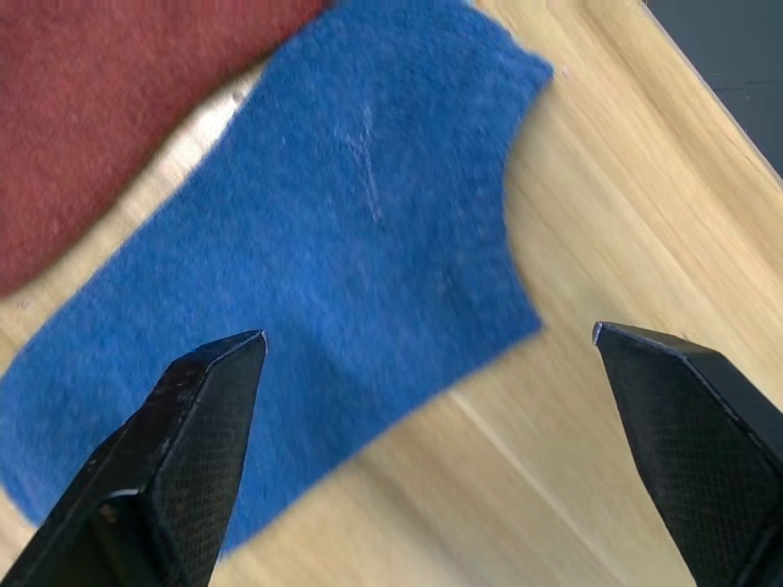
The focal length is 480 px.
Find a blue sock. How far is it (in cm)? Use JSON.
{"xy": [338, 226], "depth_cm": 12.9}
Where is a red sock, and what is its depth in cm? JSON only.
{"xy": [99, 82], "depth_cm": 12.4}
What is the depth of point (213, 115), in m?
0.130
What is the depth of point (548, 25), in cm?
12.7
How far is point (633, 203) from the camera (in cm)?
13.3
